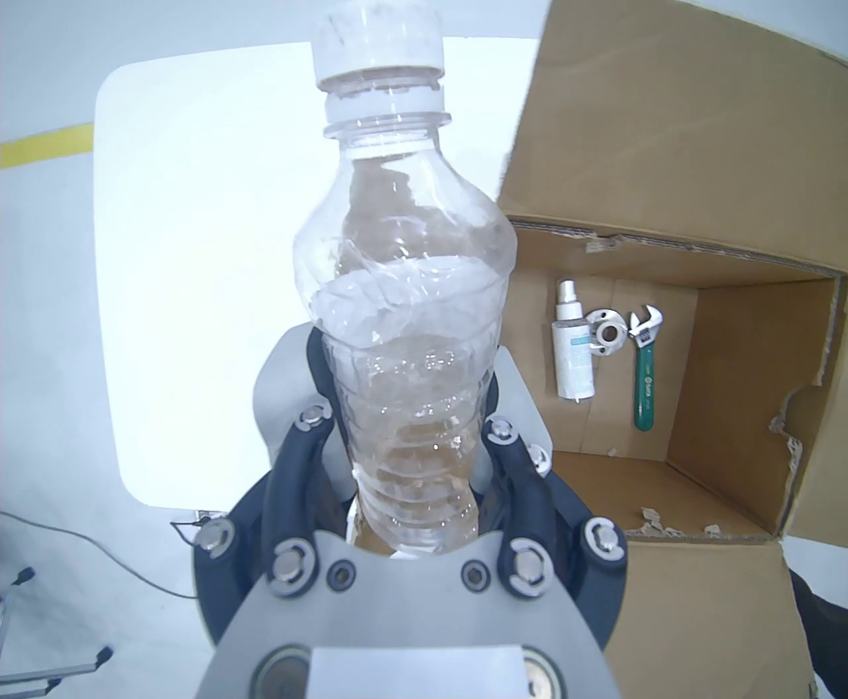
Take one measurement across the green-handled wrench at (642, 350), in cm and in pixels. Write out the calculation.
Physical size ≈ 12.8 cm
Opposite edges: (636, 427), (647, 304)
Size in the image = √((647 − 636)² + (427 − 304)²) = 123 px
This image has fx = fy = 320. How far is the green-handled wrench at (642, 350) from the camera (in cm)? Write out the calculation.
Depth = focal length × physical size / size in the image = 320 × 12.8 / 123 = 33.3 cm
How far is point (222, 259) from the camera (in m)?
0.39
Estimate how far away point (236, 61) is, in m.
0.35
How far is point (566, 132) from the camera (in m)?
0.14
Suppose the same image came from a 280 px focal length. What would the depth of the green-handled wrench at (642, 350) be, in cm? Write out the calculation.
Depth = focal length × physical size / size in the image = 280 × 12.8 / 123 = 29.1 cm
